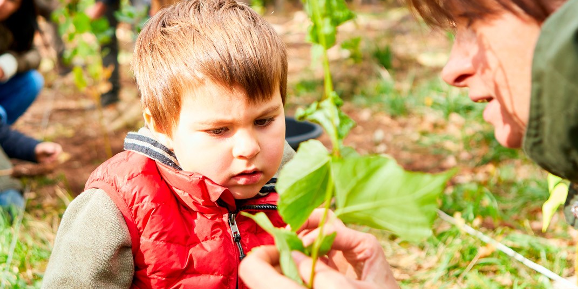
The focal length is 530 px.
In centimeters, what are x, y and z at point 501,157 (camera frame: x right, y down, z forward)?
(139, 8, 356)

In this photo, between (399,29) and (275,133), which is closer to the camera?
(275,133)

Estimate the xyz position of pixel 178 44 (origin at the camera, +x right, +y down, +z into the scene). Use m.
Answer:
(-0.27, -0.25, 1.27)

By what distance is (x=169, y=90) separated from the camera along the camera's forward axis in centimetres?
127

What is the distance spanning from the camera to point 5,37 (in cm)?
366

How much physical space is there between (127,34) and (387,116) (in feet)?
26.5

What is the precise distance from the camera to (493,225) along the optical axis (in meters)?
2.78

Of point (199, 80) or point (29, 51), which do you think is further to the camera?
point (29, 51)

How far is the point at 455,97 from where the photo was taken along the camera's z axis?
4.65 meters

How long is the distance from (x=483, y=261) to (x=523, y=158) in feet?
4.97

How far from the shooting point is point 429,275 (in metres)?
2.28

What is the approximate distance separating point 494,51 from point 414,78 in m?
5.04

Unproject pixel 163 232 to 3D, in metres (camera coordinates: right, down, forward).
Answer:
(-0.31, 0.22, 1.29)

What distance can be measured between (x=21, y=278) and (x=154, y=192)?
1107 millimetres

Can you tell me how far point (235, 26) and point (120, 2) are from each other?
13.1ft

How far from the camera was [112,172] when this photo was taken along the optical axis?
1316mm

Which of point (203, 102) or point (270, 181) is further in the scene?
point (270, 181)

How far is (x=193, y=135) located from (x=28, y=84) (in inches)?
124

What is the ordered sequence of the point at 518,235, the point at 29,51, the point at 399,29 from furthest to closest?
1. the point at 399,29
2. the point at 29,51
3. the point at 518,235

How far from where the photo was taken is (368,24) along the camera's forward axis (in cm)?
990

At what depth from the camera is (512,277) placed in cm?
221

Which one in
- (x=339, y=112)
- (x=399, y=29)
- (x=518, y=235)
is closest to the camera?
(x=339, y=112)

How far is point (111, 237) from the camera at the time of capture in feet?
4.03
